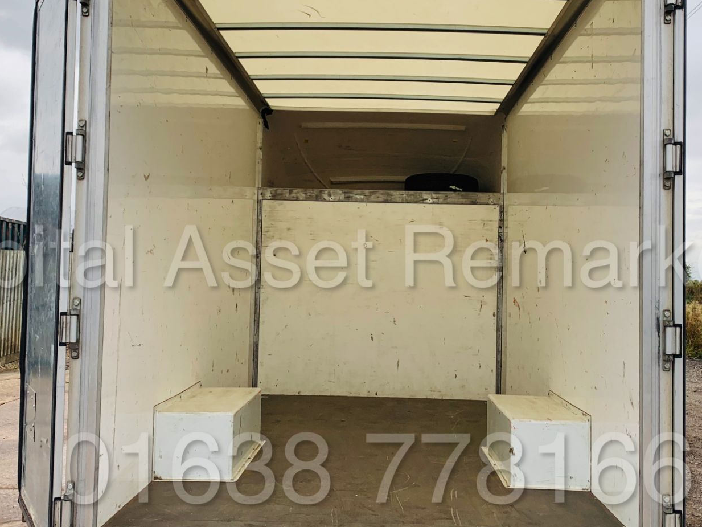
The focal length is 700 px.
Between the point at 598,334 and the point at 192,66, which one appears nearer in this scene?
the point at 598,334

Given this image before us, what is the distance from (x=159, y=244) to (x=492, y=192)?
3.10m

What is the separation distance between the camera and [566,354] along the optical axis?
3.56 meters

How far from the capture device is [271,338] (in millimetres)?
5342

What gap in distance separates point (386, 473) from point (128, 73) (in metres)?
2.03

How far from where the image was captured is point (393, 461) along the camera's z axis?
3.44m

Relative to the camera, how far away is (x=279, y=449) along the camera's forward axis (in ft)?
12.0

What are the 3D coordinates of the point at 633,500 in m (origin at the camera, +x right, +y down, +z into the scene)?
(1.02, 0.85, 2.51)

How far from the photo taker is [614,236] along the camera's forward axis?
2823 millimetres

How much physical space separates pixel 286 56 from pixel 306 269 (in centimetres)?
164

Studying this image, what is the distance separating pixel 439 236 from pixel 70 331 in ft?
11.5

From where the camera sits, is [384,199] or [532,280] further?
[384,199]

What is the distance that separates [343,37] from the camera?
412 centimetres

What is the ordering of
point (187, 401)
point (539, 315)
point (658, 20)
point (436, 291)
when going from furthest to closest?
point (436, 291) → point (539, 315) → point (187, 401) → point (658, 20)

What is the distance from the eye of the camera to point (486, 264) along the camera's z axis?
527cm

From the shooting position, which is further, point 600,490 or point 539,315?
point 539,315

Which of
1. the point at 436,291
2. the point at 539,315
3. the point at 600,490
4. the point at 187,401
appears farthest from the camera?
the point at 436,291

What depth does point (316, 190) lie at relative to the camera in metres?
5.32

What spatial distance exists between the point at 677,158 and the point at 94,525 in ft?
6.93

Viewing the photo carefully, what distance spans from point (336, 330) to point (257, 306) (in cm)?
62

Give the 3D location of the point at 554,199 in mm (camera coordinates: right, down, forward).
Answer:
(1117, -351, 3827)

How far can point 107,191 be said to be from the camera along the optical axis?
2360 mm

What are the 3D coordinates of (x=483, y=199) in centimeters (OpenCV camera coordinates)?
(100, -49, 528)
